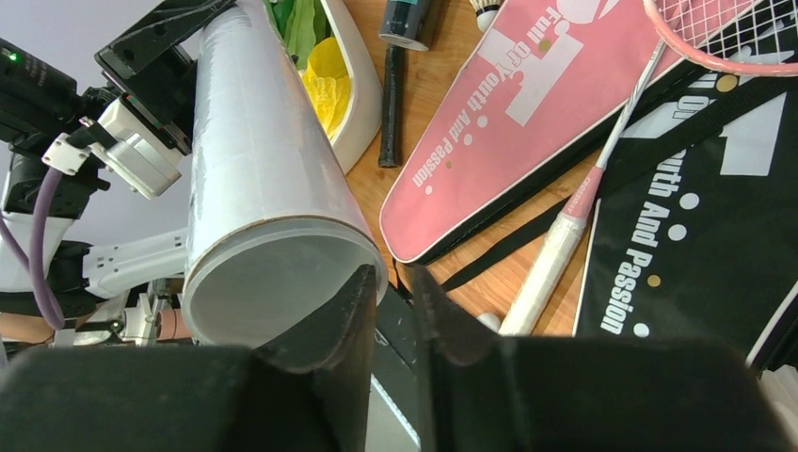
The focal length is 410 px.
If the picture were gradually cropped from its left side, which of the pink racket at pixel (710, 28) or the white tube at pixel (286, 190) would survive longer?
the pink racket

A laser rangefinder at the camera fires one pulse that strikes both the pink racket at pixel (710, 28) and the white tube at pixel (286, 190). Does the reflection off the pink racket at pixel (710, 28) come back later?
yes

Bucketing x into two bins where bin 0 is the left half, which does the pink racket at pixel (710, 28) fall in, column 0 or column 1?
column 1

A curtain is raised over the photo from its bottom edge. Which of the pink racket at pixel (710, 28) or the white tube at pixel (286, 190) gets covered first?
the white tube

